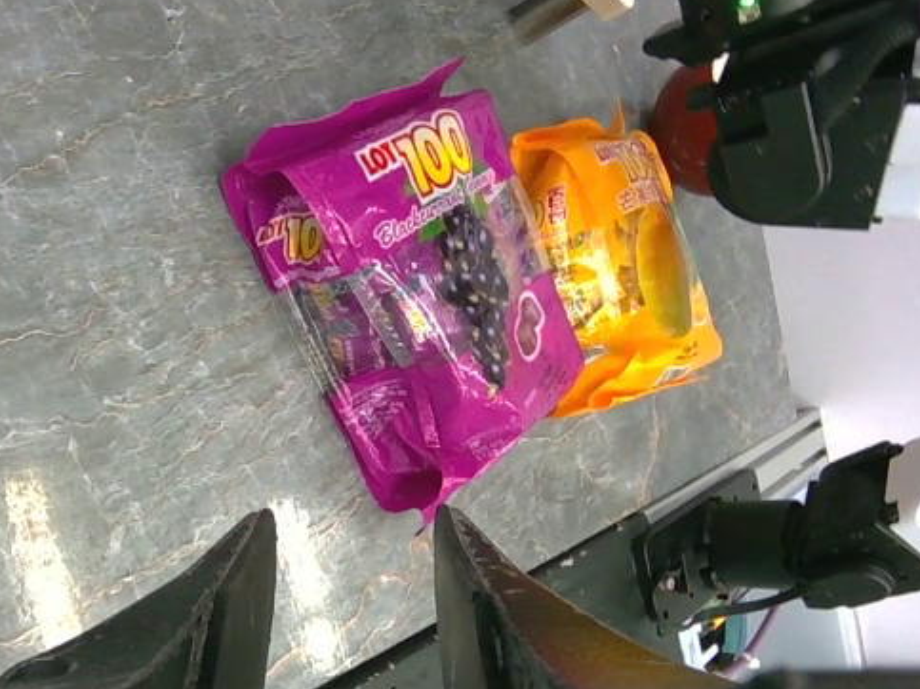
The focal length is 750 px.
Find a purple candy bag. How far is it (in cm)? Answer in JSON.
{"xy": [381, 214], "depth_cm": 28.8}
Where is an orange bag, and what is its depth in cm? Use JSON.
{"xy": [599, 185], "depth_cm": 38.5}
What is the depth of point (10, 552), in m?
0.238
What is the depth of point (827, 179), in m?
0.278
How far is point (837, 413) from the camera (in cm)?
75.0
